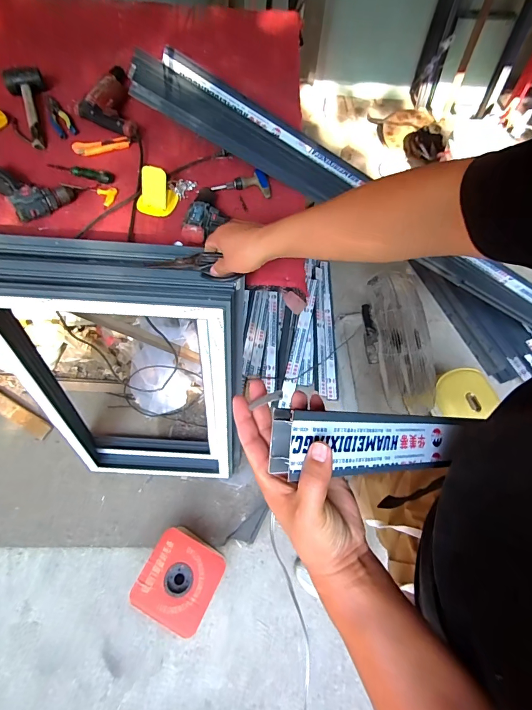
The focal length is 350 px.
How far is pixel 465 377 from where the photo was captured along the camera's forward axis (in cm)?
133.8

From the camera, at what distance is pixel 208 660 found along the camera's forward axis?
1.13 m

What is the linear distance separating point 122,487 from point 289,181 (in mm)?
1220

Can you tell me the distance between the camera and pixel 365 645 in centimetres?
30.7

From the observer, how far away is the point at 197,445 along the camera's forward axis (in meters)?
1.35

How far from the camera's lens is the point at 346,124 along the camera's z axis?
2.29 metres

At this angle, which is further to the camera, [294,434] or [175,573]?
[175,573]

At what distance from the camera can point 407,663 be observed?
28.9cm

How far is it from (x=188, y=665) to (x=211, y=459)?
611 mm

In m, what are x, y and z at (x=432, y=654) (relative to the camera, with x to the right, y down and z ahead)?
(0.134, 0.239, 0.293)

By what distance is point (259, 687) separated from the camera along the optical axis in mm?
1110

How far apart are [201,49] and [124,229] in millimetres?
828

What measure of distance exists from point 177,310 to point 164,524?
94.3 cm

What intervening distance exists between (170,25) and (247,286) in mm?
1081

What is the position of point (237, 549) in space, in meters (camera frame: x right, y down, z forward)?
(-0.102, 0.682, 1.258)

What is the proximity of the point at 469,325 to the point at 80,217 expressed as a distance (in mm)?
1620

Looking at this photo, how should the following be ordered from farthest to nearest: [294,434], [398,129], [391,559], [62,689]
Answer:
[398,129] → [62,689] → [391,559] → [294,434]

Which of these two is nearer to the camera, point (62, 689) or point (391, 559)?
point (391, 559)

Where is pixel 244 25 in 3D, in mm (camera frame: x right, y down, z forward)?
(-72, -1118, 1155)

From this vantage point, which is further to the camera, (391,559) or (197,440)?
(197,440)

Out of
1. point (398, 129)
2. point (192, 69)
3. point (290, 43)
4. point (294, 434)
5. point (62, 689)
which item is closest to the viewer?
point (294, 434)

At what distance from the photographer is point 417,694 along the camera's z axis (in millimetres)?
277

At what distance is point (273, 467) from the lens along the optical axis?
0.34 metres
